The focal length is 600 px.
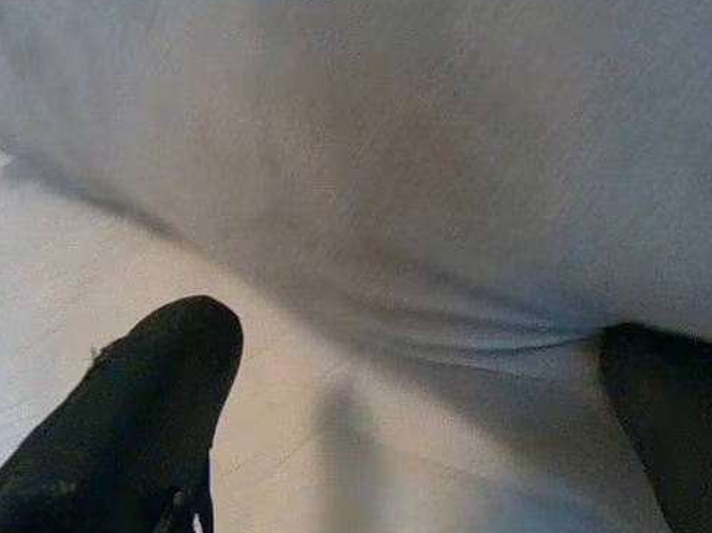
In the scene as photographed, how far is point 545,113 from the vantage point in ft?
0.223

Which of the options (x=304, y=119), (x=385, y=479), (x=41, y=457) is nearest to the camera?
(x=41, y=457)

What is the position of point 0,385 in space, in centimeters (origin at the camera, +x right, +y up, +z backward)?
(-13.0, -4.4, -22.3)

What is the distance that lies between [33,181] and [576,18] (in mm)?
263

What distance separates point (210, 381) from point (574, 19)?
0.066 metres

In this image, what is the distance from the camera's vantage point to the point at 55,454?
62 mm

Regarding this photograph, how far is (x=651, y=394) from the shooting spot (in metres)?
0.080

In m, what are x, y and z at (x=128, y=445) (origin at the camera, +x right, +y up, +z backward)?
(-0.025, -0.019, -0.065)

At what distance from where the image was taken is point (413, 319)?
11.1 cm

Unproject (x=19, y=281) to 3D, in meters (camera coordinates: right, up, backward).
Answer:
(-0.134, -0.006, -0.244)

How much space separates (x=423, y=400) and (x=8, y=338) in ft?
0.541

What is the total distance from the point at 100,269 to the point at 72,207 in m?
0.038

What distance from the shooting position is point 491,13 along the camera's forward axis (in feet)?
0.216

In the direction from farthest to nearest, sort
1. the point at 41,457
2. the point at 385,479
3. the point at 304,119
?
1. the point at 385,479
2. the point at 304,119
3. the point at 41,457

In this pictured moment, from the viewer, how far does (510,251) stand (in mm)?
81

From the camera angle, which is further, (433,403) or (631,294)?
(433,403)

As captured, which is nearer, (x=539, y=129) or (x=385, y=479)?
(x=539, y=129)

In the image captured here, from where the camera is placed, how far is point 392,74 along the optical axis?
0.074m

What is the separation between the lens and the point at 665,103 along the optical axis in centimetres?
6.4

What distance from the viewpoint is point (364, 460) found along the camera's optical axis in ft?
0.540

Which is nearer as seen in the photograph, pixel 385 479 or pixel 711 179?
pixel 711 179

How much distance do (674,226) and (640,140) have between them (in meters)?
0.011

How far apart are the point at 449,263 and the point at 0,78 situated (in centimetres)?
14.4
